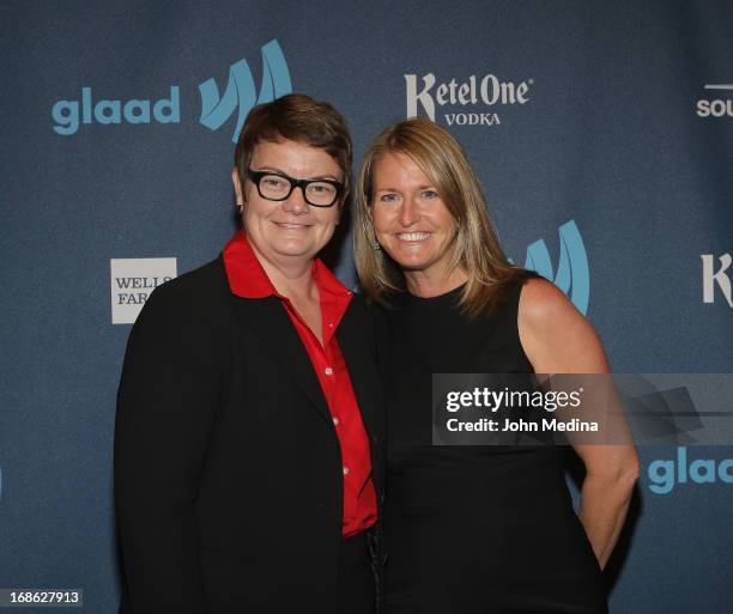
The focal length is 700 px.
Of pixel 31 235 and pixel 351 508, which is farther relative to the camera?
pixel 31 235

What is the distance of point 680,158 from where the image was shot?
2266 mm

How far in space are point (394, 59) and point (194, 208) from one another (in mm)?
801

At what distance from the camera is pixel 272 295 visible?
137cm

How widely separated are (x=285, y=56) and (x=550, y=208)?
979 millimetres

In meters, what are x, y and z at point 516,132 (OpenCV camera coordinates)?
(0.49, -0.57, 2.26)

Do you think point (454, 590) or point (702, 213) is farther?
point (702, 213)

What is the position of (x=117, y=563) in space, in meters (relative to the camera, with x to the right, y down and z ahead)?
(-0.81, 0.84, 2.28)

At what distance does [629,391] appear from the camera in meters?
2.27

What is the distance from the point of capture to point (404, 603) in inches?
58.5

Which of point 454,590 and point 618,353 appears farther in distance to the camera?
point 618,353

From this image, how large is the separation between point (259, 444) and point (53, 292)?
4.24ft

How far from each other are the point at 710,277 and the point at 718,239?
0.40 feet

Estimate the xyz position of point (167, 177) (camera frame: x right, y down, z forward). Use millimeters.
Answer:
(-640, -415, 2238)

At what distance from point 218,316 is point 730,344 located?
1780 millimetres

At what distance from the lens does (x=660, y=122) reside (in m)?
2.26

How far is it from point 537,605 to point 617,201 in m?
1.33

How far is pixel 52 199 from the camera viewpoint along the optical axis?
2.24 m

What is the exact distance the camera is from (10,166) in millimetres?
2236

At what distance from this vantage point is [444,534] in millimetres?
1464

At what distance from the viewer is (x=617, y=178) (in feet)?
7.42
